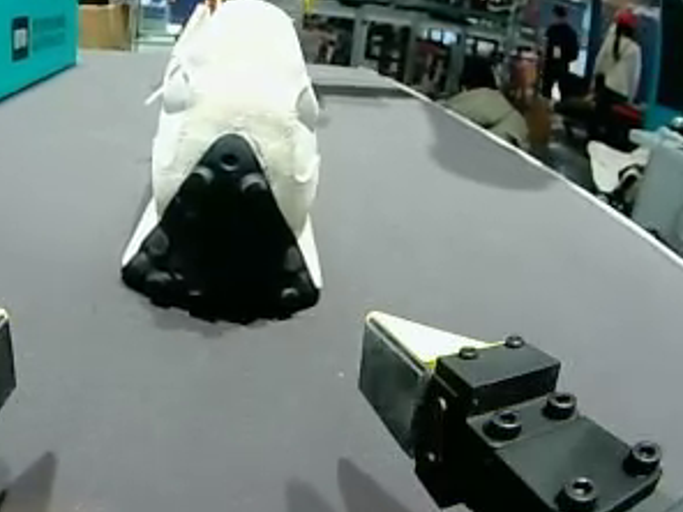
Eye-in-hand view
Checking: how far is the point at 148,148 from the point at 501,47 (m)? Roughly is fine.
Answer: about 3.00 meters
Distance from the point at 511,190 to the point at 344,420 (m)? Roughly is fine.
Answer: about 0.32 meters
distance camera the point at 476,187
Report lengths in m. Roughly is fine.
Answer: about 0.41 meters
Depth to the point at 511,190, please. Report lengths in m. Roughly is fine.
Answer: about 0.42 meters
